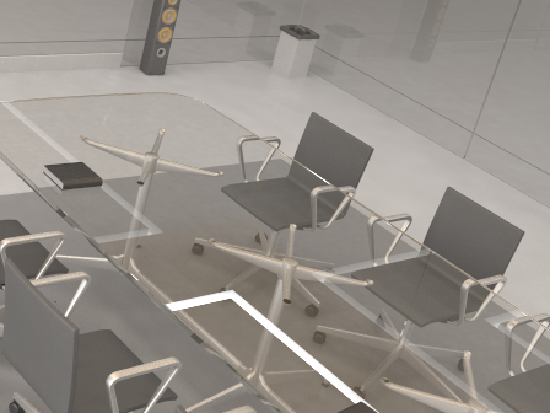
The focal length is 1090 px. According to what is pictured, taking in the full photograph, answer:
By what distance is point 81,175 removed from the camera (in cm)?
423

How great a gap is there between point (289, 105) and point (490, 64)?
142 cm

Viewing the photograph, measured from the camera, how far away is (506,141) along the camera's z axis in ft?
24.7

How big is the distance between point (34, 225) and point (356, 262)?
72.9 inches

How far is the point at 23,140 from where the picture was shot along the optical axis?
445cm

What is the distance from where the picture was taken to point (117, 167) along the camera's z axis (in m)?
4.45

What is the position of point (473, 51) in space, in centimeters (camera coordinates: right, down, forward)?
(135, -107, 762)

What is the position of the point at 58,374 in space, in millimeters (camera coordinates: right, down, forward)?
(-668, 517, 3336)

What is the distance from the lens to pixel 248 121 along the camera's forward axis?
7.40 metres

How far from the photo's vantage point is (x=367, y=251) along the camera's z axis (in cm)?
436

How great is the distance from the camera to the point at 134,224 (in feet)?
13.3

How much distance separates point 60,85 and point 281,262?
351 cm

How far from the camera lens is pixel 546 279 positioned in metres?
6.34

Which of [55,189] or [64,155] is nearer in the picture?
[55,189]

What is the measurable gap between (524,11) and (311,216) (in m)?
3.42

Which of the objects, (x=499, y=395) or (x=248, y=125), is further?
(x=248, y=125)

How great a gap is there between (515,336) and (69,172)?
69.8 inches

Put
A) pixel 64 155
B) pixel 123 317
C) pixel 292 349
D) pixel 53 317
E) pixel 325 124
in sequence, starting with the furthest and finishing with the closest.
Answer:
pixel 325 124, pixel 123 317, pixel 64 155, pixel 292 349, pixel 53 317

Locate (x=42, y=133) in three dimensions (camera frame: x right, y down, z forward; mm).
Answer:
(-991, -310, 4567)

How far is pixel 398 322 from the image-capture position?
3911mm

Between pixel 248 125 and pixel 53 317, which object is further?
pixel 248 125

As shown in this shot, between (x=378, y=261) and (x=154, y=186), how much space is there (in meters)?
0.94

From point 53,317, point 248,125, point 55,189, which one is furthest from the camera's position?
point 248,125
